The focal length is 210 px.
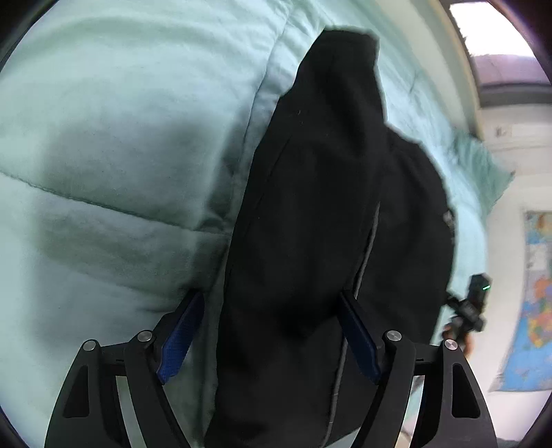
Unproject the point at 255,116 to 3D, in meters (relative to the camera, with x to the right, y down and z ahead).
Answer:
(-0.011, -0.080, 0.130)

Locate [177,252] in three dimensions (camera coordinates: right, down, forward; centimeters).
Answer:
(-5.0, 1.0, 10.4)

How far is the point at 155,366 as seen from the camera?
0.058m

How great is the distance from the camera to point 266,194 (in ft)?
0.327

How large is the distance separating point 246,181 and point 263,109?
57 millimetres

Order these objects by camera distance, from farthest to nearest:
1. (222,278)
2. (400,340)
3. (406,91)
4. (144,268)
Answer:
(406,91), (222,278), (144,268), (400,340)

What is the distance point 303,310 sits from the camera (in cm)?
11.0

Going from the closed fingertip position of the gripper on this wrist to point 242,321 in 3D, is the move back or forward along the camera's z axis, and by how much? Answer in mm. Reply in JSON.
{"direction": "back", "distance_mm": 31}

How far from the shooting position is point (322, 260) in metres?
0.108

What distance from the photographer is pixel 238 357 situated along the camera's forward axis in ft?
0.331

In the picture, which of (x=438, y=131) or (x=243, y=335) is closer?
(x=243, y=335)

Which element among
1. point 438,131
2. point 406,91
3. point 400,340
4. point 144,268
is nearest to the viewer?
point 400,340

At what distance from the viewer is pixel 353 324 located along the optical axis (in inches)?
3.62

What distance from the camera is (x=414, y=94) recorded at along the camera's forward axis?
1.200 ft

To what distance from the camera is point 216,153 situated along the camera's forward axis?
0.115 m

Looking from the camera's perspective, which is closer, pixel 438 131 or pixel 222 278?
pixel 222 278

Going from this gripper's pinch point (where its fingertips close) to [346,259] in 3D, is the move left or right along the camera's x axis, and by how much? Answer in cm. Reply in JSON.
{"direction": "right", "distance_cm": 4.1}

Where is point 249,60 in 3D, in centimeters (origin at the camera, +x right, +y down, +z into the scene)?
(-1.8, -13.2, 12.2)

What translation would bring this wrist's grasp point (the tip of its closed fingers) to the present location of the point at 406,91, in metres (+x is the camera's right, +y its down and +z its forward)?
(0.316, -0.372, 0.212)

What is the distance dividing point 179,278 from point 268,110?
0.417 feet

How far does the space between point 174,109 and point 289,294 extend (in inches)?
4.69

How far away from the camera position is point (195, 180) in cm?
10.8

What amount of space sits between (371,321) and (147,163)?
134 millimetres

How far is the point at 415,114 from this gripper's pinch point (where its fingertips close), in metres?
0.535

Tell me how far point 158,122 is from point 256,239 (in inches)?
3.25

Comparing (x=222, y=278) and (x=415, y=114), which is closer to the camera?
(x=222, y=278)

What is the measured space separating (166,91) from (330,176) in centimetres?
10.5
